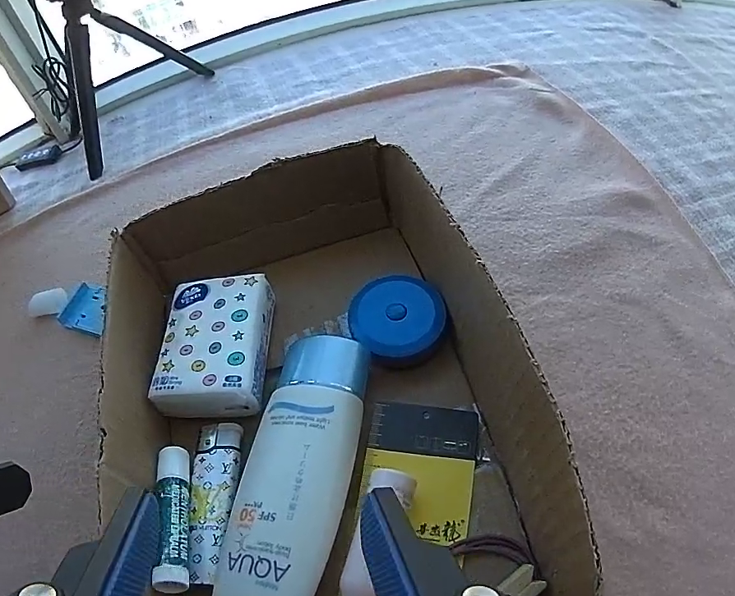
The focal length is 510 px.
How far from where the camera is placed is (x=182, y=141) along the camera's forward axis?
1.452 feet

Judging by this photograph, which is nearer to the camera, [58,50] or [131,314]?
[131,314]

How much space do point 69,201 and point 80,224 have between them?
47mm

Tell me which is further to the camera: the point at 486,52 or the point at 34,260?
the point at 486,52

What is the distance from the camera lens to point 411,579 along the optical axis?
80mm

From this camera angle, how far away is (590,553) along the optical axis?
0.136 m

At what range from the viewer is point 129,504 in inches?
3.60

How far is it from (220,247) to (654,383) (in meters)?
0.258

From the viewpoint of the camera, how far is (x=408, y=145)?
37.9 cm

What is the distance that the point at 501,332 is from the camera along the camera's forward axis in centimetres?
20.2

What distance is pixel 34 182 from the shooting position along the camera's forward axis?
0.463 metres

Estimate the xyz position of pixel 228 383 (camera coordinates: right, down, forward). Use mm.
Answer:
(-63, 39, 223)

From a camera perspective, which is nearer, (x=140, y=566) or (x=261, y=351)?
(x=140, y=566)

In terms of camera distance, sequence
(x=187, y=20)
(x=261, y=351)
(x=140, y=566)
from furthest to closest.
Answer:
(x=187, y=20)
(x=261, y=351)
(x=140, y=566)

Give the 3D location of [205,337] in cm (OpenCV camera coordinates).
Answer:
(-7.9, 1.9, 23.9)

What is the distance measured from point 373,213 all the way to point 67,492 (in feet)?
0.804

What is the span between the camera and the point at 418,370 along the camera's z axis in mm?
251

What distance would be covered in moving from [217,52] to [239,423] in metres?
0.483

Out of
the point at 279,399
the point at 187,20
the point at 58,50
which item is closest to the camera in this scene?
the point at 279,399

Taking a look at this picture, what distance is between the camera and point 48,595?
0.059 meters

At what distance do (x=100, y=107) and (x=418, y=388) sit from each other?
20.36 inches

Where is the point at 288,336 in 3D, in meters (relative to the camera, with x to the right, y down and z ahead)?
(-0.042, 0.021, 0.271)

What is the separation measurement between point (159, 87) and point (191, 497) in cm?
50.6
